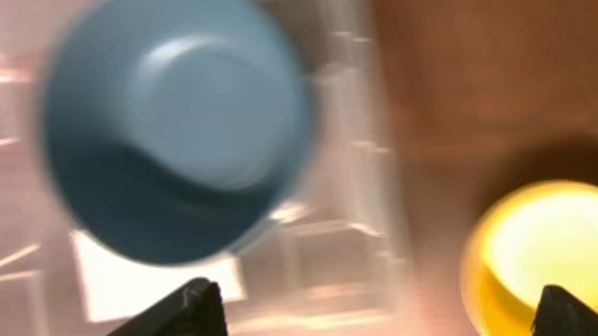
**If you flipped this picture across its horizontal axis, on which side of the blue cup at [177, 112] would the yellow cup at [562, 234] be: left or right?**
right

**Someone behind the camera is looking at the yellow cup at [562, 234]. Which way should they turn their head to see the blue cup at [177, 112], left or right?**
left

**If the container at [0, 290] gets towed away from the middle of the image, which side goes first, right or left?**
left

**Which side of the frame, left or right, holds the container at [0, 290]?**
left

